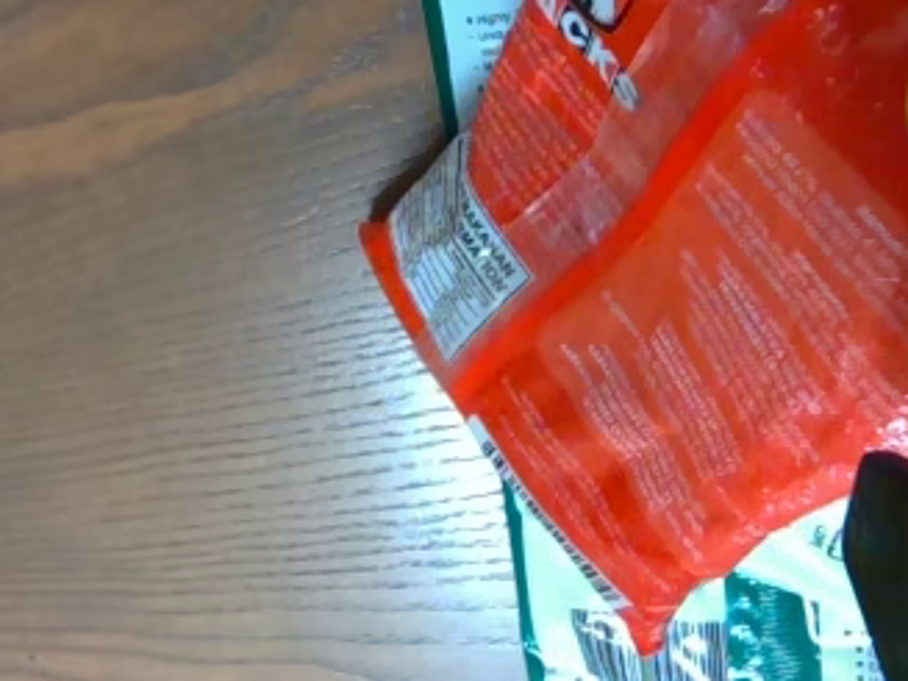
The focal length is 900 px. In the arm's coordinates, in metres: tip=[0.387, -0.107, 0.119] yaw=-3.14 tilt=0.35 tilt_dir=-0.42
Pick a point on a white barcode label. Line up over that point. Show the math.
White barcode label: at (462, 265)
Going straight down, the gripper lands at: (495, 310)
Gap right in the picture ≈ -0.008 m
Gap up in the picture ≈ 0.005 m
Picture right, in the arm's axes = (cos(yaw), sin(yaw)) = (cos(-3.14), sin(-3.14)) = (-1.000, -0.002)
Picture up, in the arm's axes = (-sin(yaw), cos(yaw)) = (0.002, -1.000)
Move = gap right · picture right + gap up · picture up = -0.008 · (-1.000, -0.002) + 0.005 · (0.002, -1.000) = (0.008, -0.005) m
New position = tip + move = (0.387, -0.107) + (0.008, -0.005) = (0.395, -0.112) m
Distance to move = √(0.008² + (-0.005)²) = 0.009 m
Already lined up (within 0.02 m)? 0.009 < 0.02, so yes
